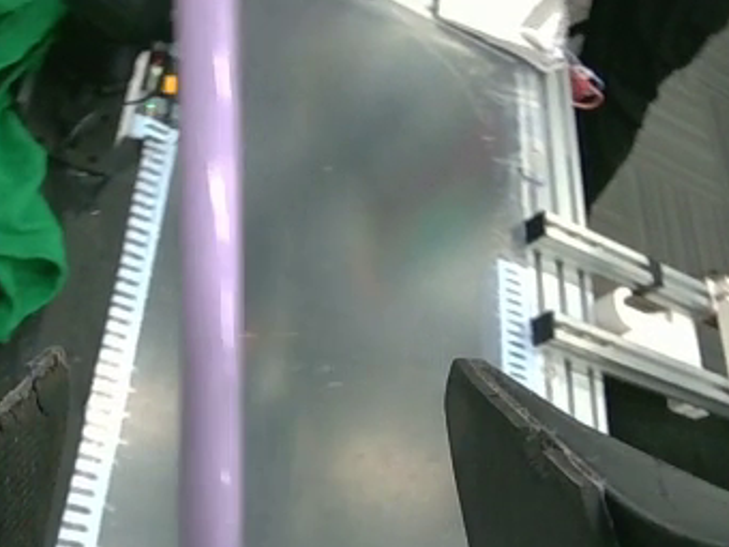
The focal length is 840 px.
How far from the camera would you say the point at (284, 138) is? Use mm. 742 mm
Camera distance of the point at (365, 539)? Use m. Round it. 0.62 m
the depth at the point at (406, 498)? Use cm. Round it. 66 cm
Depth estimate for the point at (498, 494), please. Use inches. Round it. 5 in
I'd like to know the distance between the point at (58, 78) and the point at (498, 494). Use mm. 582 mm
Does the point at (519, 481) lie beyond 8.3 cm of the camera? yes
